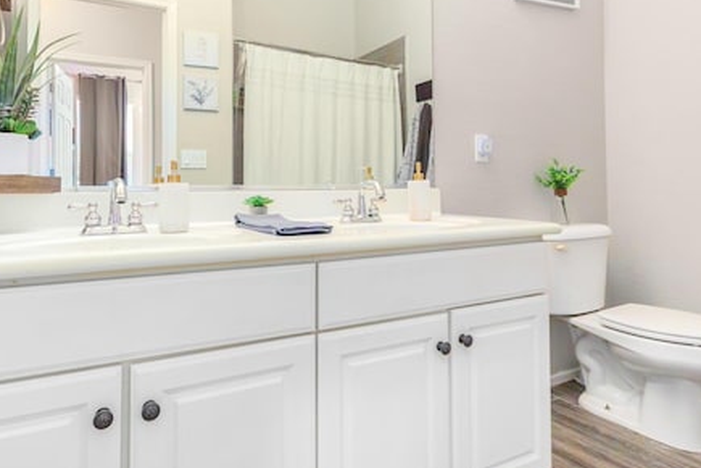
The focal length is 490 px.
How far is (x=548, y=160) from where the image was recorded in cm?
213

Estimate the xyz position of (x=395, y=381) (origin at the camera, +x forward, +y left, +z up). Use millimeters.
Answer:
(1154, -101, -331)

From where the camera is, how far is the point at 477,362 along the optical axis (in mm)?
1288

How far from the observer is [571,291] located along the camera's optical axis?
1.96 metres

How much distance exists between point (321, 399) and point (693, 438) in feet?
4.63

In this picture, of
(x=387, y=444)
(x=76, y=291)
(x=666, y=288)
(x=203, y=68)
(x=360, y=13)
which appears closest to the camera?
(x=76, y=291)

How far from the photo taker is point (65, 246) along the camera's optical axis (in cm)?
90

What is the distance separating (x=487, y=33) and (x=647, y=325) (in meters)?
1.22

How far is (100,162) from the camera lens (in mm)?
1311

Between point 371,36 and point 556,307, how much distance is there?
126 cm

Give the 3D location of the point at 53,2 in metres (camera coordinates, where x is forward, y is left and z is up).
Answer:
(1.23, 0.79, 0.62)

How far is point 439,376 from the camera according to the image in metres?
1.22

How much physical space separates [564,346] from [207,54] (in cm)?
192

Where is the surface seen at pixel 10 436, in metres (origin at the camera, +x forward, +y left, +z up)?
(0.76, 0.52, -0.30)

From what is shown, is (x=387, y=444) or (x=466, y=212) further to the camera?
(x=466, y=212)

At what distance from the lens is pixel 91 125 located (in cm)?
130

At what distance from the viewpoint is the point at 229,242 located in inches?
36.8

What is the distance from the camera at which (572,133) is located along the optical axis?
7.24ft

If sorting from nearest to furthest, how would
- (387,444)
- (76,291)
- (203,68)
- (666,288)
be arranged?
(76,291) → (387,444) → (203,68) → (666,288)

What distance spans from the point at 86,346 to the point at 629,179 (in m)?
2.28

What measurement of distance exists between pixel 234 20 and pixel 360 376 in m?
1.10

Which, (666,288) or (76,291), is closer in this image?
(76,291)

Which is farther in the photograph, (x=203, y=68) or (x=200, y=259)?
(x=203, y=68)
